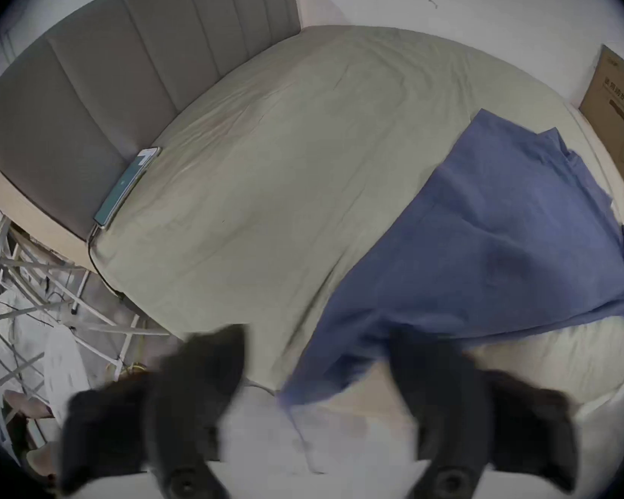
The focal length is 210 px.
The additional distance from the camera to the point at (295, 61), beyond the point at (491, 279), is two hundred thirty-four millimetres.
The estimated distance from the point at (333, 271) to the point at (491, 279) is one hundred forty-two millimetres.
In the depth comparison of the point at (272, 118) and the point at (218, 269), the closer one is the point at (218, 269).
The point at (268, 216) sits two hundred millimetres from the camera.
